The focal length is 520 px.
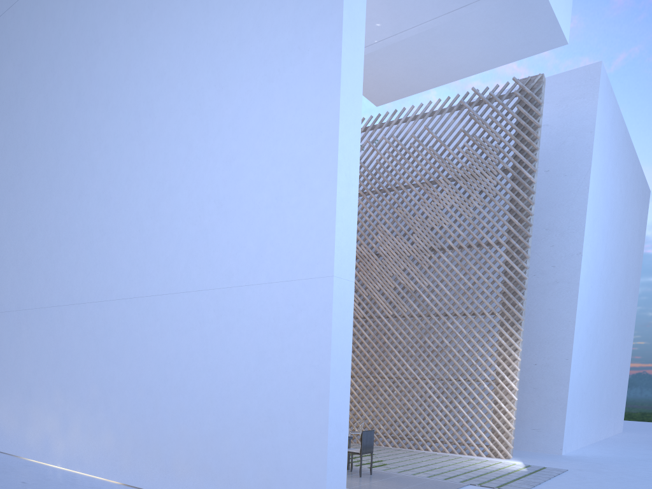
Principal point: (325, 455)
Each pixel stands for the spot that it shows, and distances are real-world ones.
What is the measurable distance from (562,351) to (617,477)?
2.08 meters

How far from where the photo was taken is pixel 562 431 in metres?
6.70

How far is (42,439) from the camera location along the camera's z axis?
15.7ft

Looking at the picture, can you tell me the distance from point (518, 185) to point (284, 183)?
4.16 meters

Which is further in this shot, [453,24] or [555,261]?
[555,261]

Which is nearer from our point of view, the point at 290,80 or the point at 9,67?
the point at 290,80

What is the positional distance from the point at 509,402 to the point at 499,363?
49 cm

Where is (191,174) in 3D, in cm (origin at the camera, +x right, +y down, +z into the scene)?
(-84, -174, 325)

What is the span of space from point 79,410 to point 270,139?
2.66 m

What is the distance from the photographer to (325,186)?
2664 millimetres

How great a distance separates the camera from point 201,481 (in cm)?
347

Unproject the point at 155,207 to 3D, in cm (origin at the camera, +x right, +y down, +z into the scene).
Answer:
(-114, -166, 350)

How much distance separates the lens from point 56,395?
14.9 feet

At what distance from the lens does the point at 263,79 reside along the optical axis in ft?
9.31

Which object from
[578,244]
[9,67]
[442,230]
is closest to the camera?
[9,67]

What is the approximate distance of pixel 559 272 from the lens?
655 cm

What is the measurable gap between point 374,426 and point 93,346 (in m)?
3.82

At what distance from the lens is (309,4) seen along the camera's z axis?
2619mm

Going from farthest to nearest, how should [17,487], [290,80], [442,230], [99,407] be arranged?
1. [442,230]
2. [99,407]
3. [17,487]
4. [290,80]

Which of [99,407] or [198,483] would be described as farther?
[99,407]

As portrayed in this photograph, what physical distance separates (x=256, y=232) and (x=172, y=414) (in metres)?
1.34

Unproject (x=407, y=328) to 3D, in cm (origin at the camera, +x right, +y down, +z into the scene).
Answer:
(103, -160, 660)

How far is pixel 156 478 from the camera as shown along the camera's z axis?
12.4ft
